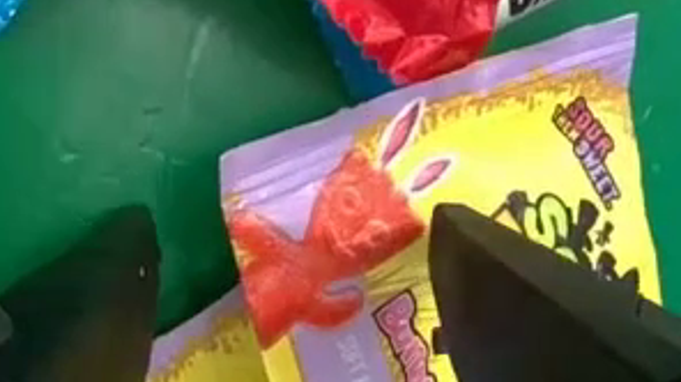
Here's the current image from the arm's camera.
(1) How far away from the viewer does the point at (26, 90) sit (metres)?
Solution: Looks like 0.097 m.
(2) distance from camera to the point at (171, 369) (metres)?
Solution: Approximately 0.109 m.
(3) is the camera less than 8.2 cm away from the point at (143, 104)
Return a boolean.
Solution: False
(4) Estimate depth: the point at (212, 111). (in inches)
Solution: It's 4.3 in away.
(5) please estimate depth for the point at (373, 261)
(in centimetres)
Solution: The point at (373, 261) sits about 11.3 cm away.
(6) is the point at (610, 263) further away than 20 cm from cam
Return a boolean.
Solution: False
